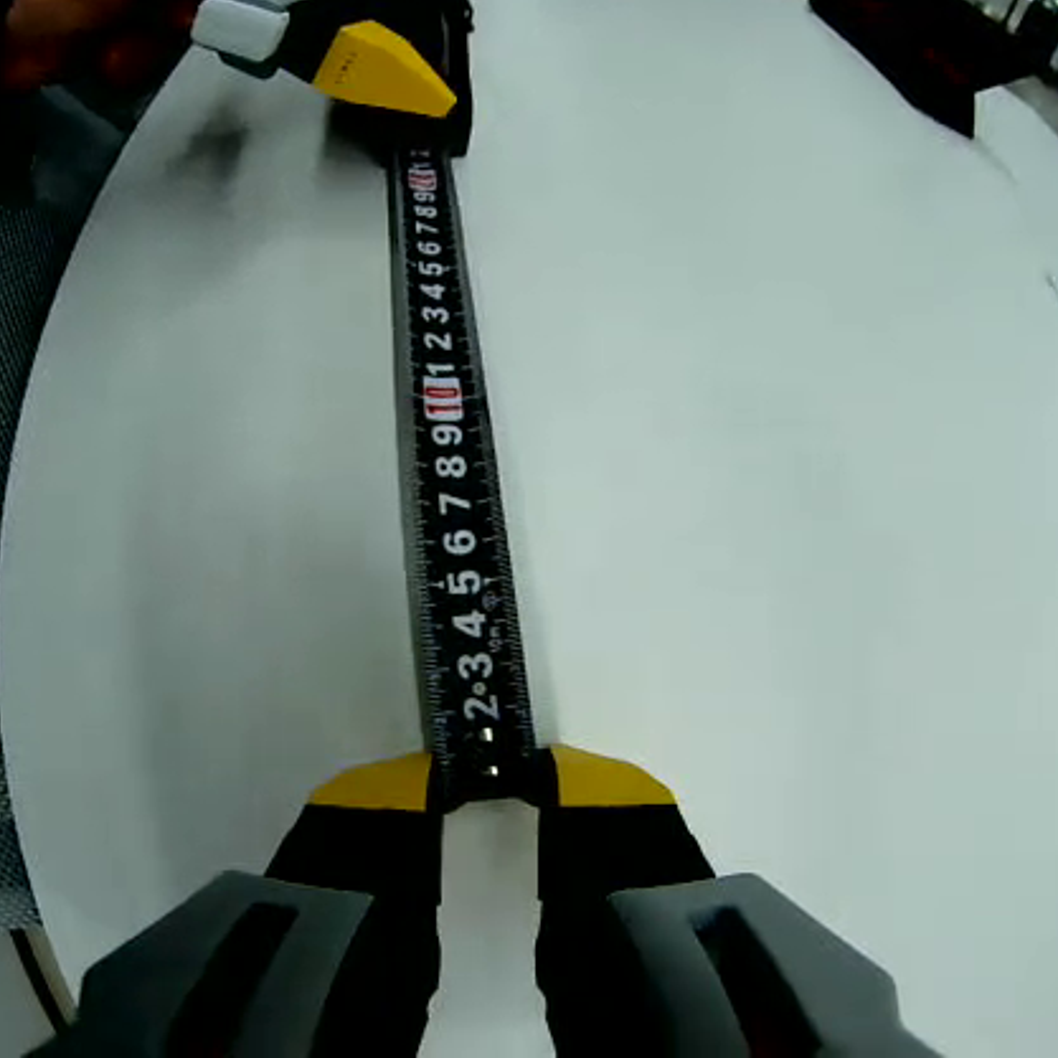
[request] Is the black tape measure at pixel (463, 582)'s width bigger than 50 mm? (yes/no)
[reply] no
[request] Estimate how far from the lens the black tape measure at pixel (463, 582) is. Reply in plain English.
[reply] From the lens, the black tape measure at pixel (463, 582) is about 12 cm away.
